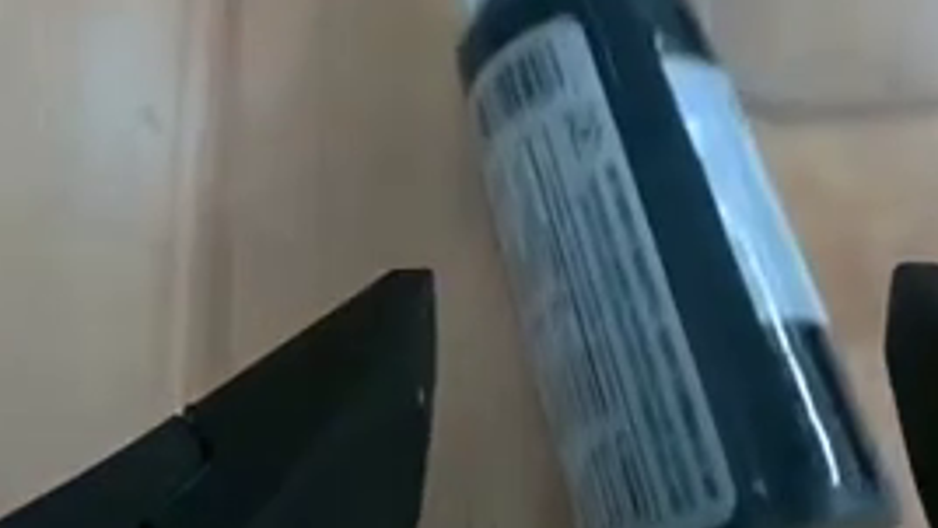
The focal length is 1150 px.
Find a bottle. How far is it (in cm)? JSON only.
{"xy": [624, 302], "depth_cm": 12.4}
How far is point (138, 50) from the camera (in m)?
0.17
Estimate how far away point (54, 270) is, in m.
0.14
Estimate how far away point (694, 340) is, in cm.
11.8
